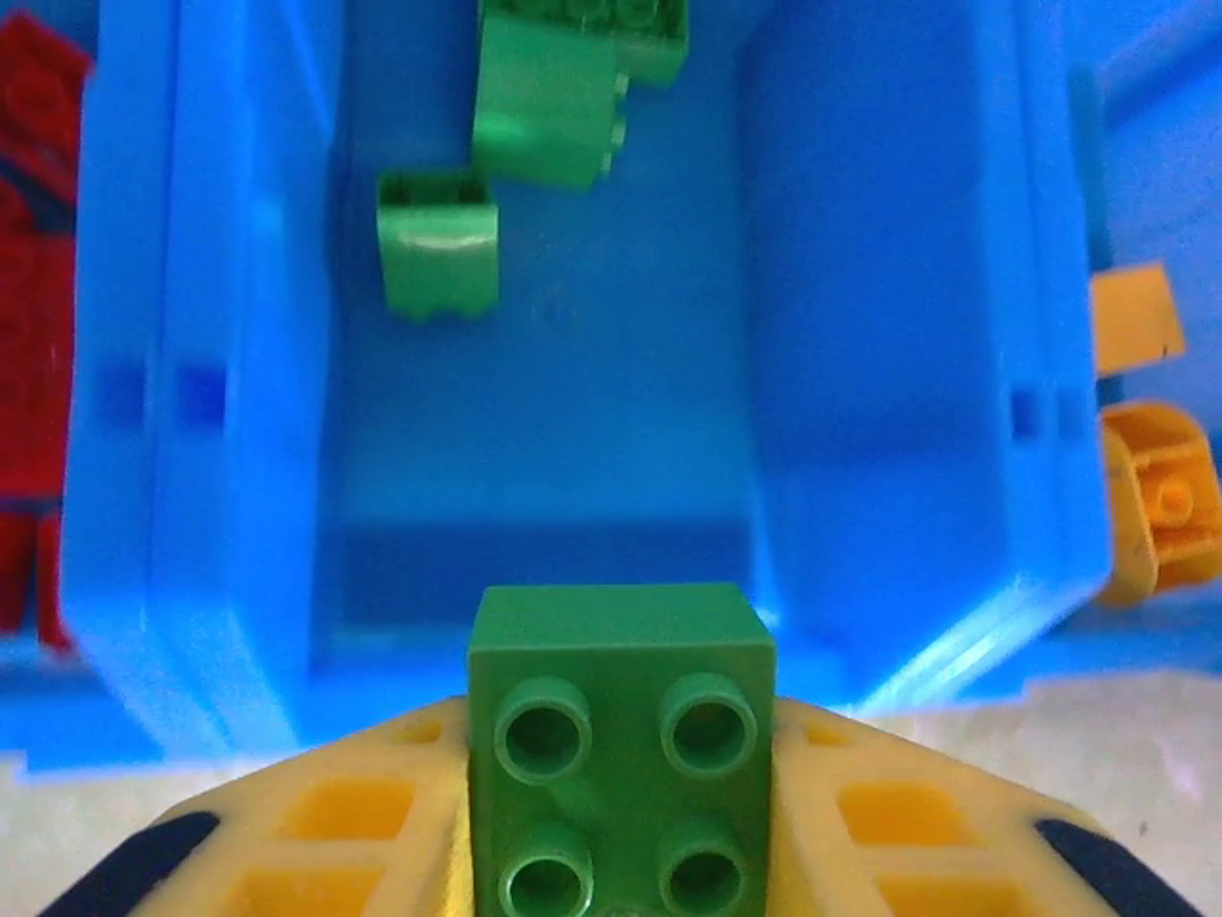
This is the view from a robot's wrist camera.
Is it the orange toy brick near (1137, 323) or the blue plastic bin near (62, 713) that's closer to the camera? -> blue plastic bin
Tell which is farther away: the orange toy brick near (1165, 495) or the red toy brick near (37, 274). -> orange toy brick
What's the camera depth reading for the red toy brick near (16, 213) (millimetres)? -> 186
